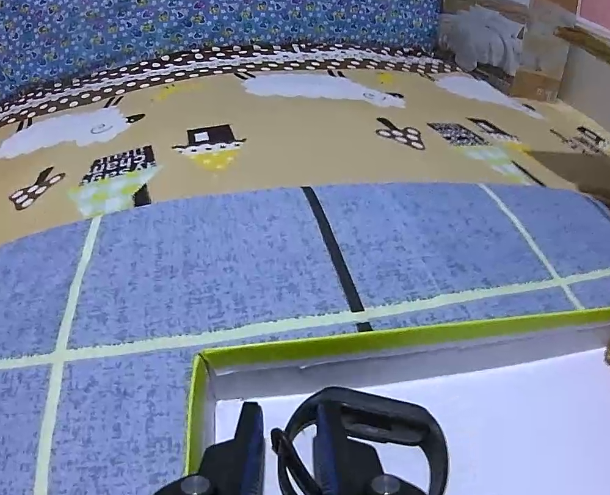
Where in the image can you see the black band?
(436, 458)

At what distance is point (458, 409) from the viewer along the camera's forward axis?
0.145 m

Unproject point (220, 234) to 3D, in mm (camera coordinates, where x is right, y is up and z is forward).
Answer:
(-53, 9, 233)

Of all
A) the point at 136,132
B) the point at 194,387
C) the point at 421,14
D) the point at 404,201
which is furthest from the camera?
the point at 421,14

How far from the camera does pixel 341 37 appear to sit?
1164 millimetres

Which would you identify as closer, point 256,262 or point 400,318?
point 400,318

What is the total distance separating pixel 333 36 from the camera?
1156 mm

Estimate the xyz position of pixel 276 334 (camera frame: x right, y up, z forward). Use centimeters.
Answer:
(-1.3, -4.2, 17.6)

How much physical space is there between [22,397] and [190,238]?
0.138m

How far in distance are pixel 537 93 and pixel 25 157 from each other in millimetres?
1405

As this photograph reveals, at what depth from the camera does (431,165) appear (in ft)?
1.624

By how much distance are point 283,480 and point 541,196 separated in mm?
334

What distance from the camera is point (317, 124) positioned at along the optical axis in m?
0.593

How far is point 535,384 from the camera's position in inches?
6.08

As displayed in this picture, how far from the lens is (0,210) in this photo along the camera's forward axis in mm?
383

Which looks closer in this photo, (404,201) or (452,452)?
(452,452)

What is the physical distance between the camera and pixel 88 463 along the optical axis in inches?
4.58

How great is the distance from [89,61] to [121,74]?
163 millimetres
